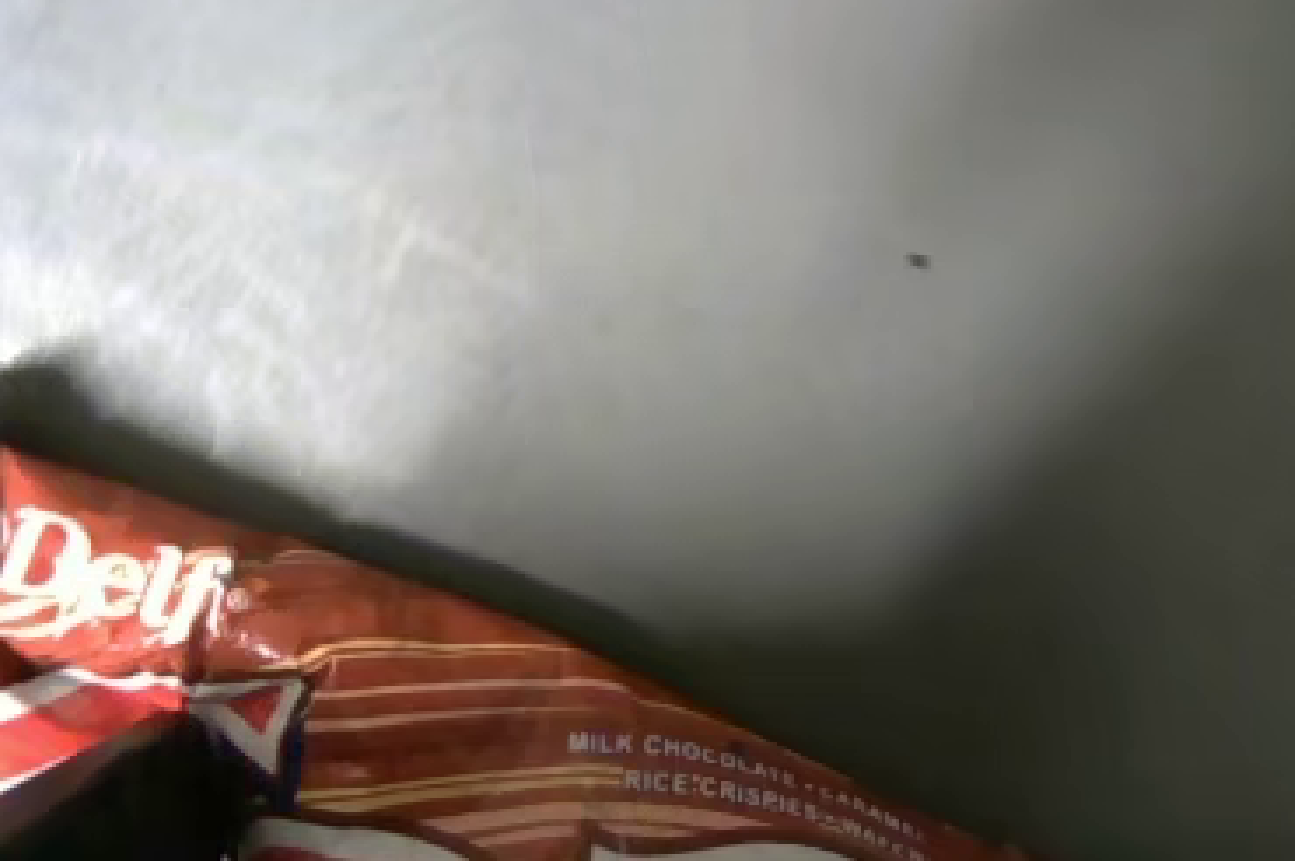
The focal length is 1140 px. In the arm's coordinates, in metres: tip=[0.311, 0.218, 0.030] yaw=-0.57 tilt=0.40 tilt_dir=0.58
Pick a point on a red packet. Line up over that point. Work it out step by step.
Red packet: at (505, 834)
Spot straight below the gripper: (743, 776)
Gap right in the image: about -0.019 m
Gap up in the image: about -0.003 m
Image right, in the arm's axes = (cos(yaw), sin(yaw)) = (cos(-0.57), sin(-0.57)) = (0.842, -0.540)
Image up, in the arm's axes = (-sin(yaw), cos(yaw)) = (0.540, 0.842)
Move = gap right * image right + gap up * image up = -0.019 * (0.842, -0.540) + (-0.003) * (0.540, 0.842) = (-0.018, 0.008) m
New position = tip + move = (0.311, 0.218) + (-0.018, 0.008) = (0.293, 0.226) m
Distance to move = sqrt((-0.018)^2 + 0.008^2) = 0.01970 m
Already lined up (within 0.02 m)? 0.01970 < 0.02, so yes
